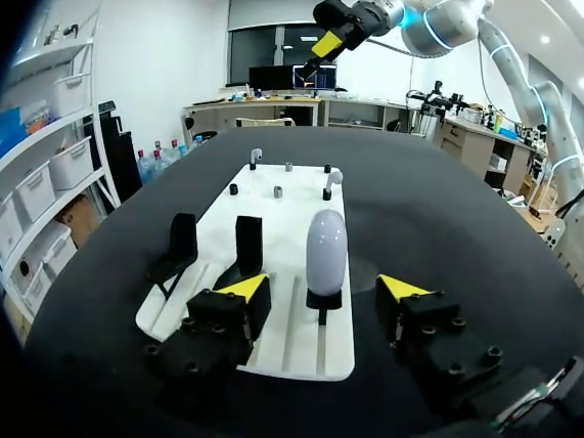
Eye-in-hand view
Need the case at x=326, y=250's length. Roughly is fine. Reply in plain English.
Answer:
I'd say 5 cm.
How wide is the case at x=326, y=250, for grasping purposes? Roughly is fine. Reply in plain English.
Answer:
About 2 cm, judging by the image.
